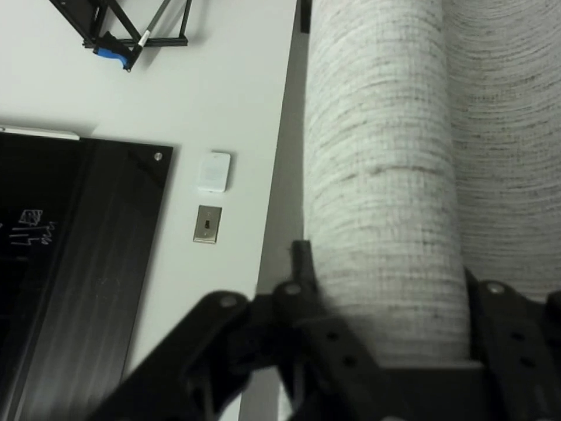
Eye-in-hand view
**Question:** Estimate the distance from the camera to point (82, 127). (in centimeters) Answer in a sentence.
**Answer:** Point (82, 127) sits about 144cm away.

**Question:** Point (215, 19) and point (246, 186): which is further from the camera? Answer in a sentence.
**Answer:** Point (215, 19), it's more distant.

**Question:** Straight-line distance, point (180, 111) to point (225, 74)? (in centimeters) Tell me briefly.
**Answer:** Around 20cm.

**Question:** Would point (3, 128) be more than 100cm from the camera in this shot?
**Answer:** yes

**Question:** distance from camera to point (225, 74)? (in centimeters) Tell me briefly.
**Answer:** 147cm from the camera.

